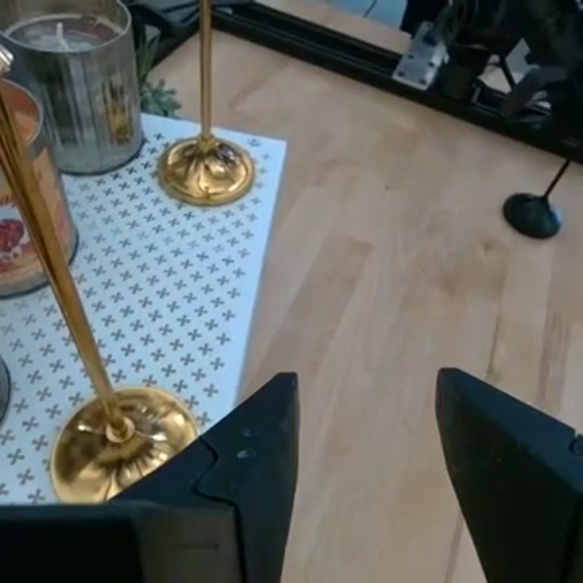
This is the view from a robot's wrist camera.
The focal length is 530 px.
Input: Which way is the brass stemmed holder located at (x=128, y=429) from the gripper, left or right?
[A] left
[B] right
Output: [A]
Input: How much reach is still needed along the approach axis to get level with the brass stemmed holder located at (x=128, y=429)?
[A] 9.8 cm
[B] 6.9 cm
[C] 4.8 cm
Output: [A]
